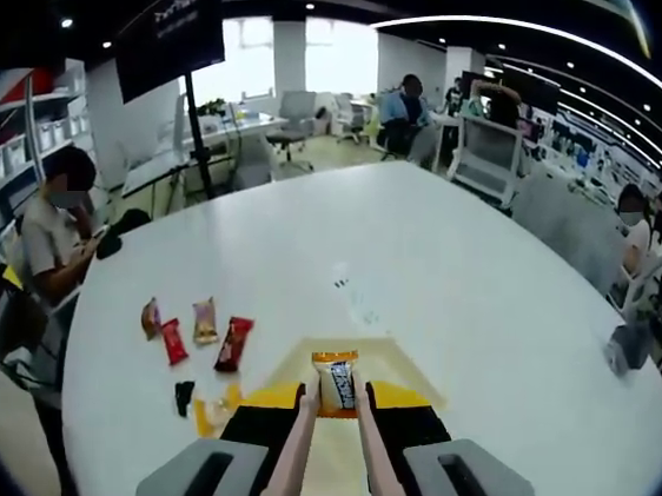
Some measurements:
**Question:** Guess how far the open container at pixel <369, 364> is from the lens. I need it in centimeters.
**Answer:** Approximately 29 centimeters

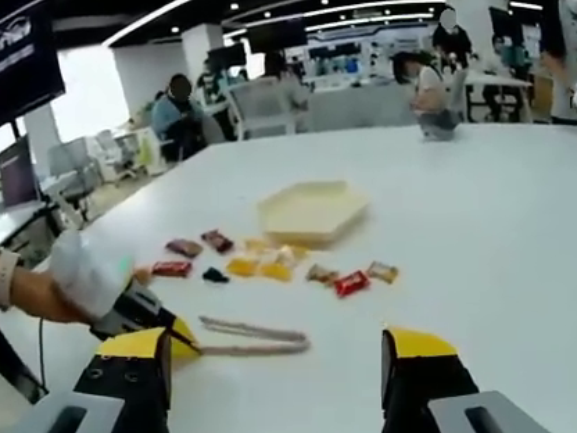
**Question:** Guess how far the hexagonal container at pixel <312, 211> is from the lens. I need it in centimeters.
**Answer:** Approximately 57 centimeters

